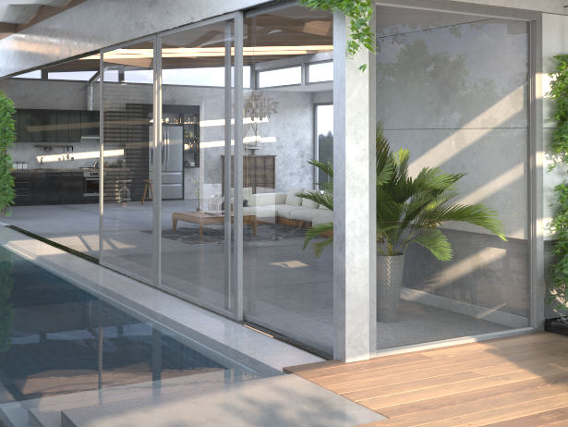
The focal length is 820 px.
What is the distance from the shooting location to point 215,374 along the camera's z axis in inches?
232

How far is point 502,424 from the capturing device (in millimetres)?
4718

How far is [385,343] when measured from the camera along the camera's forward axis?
6179 mm

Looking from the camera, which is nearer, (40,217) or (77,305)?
(77,305)

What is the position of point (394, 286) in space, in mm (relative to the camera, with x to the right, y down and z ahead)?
(823, 543, 6192)

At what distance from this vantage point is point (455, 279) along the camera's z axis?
6.50 m

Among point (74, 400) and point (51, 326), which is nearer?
point (74, 400)

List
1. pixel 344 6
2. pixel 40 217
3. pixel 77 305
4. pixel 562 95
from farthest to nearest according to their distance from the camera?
pixel 40 217
pixel 77 305
pixel 562 95
pixel 344 6

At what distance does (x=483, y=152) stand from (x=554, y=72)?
104cm

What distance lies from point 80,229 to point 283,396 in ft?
32.3

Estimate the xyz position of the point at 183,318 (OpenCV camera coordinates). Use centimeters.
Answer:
(-91, 94, 740)

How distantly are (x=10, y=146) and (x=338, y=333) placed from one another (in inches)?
600

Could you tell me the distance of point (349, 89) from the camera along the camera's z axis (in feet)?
19.0

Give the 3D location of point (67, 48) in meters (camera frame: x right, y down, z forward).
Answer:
(-3.04, -2.31, 11.28)

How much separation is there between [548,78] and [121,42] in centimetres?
495

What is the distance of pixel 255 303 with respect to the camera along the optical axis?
23.6 feet

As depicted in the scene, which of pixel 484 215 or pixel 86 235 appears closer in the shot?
pixel 484 215

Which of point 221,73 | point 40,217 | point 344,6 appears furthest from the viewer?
point 40,217

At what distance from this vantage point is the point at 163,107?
852 centimetres

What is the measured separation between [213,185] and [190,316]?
1.21 meters

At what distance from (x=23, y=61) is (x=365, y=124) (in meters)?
9.20

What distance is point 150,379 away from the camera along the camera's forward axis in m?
5.75

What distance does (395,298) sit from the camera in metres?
6.20
